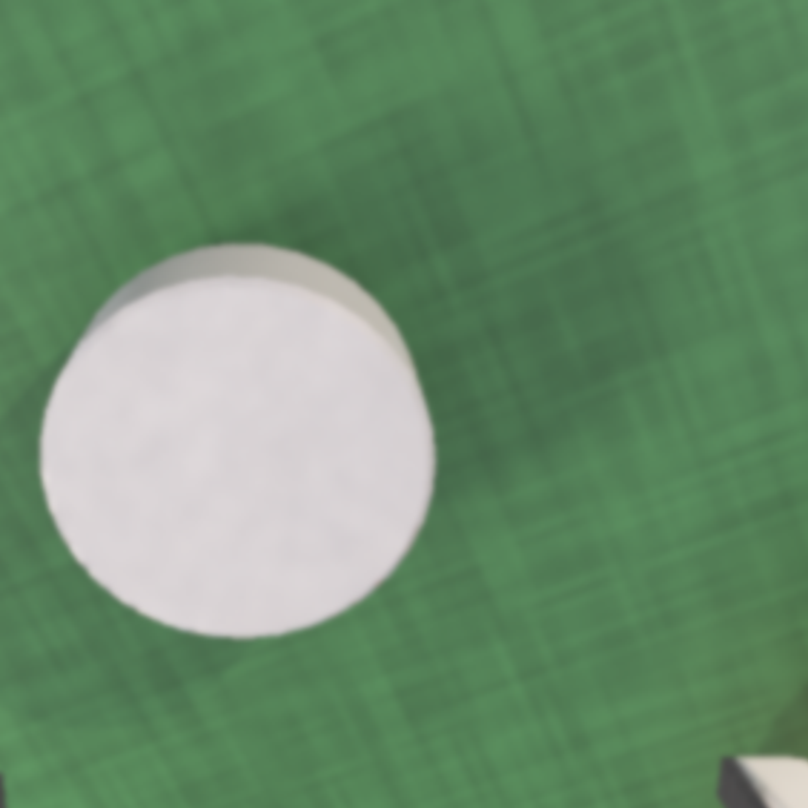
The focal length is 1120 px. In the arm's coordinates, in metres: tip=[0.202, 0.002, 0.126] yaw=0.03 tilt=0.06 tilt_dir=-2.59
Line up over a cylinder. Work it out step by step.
Cylinder: at (239, 442)
Going straight down, the gripper lands at: (332, 427)
Error right in the picture ≈ -0.014 m
Error up in the picture ≈ -0.002 m
Picture right, in the arm's axes = (cos(yaw), sin(yaw)) = (cos(0.03), sin(0.03)) = (1.000, 0.030)
Picture up, in the arm's axes = (-sin(yaw), cos(yaw)) = (-0.030, 1.000)
Move = error right · picture right + error up · picture up = -0.014 · (1.000, 0.030) + (-0.002) · (-0.030, 1.000) = (-0.014, -0.002) m
New position = tip + move = (0.202, 0.002) + (-0.014, -0.002) = (0.188, 0.000) m
Length of the move = √((-0.014)² + (-0.002)²) = 0.014 m
Lined up already (within 0.02 m)? 0.014 < 0.02, so yes
